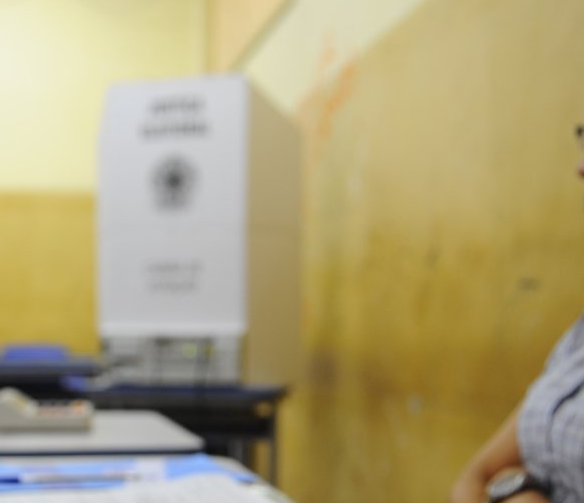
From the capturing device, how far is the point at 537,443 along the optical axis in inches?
49.0

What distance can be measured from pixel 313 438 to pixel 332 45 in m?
1.41

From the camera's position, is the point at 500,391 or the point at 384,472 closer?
the point at 500,391

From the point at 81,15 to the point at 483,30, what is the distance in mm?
4285

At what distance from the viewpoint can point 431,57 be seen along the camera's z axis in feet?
8.41

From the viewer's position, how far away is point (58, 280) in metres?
5.89

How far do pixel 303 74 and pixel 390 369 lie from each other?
1.48m

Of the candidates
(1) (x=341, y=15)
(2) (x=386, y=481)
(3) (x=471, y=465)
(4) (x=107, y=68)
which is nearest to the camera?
(3) (x=471, y=465)

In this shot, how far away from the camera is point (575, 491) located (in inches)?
46.1

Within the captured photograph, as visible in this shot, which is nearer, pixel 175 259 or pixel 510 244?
pixel 510 244

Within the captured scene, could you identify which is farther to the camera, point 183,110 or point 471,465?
point 183,110

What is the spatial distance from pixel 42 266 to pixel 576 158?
4.52 m

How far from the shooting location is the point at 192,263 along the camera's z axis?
117 inches

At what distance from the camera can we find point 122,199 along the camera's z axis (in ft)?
10.0

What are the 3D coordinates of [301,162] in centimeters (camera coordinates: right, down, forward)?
(3, -31, 353)

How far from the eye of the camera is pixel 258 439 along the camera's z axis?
9.55 feet

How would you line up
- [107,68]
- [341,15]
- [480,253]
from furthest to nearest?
[107,68], [341,15], [480,253]

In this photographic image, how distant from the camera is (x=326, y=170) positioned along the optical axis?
11.5 ft

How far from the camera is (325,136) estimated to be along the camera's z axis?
11.6 ft

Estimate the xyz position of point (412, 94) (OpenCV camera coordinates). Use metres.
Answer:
(0.32, -0.42, 2.70)

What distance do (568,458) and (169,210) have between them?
1998 mm

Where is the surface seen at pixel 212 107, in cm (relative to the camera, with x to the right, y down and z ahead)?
(-24, -43, 300)

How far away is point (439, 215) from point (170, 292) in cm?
91
